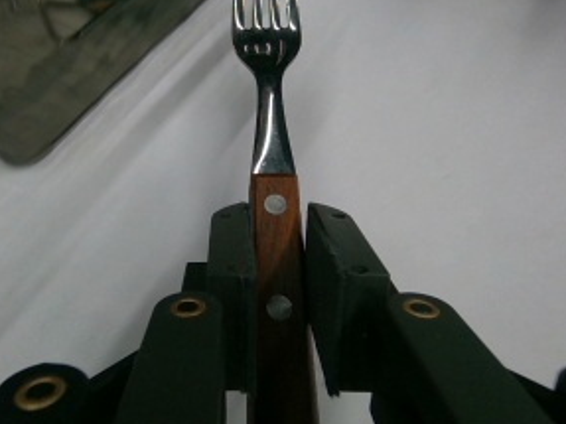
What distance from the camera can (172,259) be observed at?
13.9 centimetres

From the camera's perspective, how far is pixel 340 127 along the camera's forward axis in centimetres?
17.4

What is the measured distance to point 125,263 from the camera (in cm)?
13.6

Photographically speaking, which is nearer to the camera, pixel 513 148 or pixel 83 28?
pixel 83 28

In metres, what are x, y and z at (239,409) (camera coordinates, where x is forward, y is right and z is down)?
(0.100, -0.010, 0.047)

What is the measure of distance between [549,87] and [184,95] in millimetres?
156

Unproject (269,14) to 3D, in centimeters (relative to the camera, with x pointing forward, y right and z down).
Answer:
(14.5, -0.5, -6.7)

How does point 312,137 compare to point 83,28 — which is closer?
point 83,28

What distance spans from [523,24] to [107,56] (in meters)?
0.19

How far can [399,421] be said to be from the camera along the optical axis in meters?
0.07

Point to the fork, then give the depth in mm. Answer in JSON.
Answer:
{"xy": [273, 125], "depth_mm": 110}

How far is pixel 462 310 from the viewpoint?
13.9 centimetres

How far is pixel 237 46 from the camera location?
5.41 inches

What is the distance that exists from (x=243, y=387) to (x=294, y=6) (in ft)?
0.42

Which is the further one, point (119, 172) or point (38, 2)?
point (119, 172)

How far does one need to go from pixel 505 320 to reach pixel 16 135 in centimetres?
17.2

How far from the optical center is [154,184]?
15.2 cm

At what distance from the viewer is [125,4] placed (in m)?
0.16
